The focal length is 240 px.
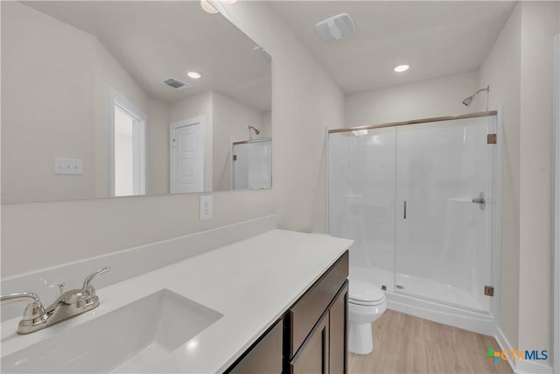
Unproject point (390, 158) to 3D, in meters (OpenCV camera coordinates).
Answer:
(1.16, -0.30, 2.46)

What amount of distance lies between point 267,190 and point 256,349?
112 cm

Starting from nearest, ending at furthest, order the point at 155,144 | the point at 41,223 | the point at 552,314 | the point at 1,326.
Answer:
1. the point at 1,326
2. the point at 41,223
3. the point at 155,144
4. the point at 552,314

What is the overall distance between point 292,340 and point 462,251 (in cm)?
221

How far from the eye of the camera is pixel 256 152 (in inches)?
60.2

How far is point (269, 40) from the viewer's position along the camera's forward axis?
62.8 inches

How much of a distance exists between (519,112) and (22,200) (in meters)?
2.46

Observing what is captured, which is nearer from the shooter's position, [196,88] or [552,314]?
[196,88]

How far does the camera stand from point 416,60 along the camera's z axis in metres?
2.42

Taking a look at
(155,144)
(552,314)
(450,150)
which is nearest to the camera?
(155,144)

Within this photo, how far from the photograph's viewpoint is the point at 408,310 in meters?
2.20

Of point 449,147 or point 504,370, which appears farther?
point 449,147

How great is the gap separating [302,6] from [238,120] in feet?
3.23

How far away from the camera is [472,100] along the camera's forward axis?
245 centimetres

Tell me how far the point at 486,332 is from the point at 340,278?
67.3 inches

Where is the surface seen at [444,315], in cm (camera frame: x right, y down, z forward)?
(143, 111, 203)

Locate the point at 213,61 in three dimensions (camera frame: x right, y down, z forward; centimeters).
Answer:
(-34, -65, 122)

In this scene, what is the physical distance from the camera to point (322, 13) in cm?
172

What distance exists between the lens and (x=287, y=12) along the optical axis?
1700 millimetres

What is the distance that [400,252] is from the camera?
244cm

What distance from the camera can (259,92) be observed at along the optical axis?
1516 mm

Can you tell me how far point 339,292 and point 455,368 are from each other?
3.81ft

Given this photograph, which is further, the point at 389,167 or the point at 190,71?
the point at 389,167
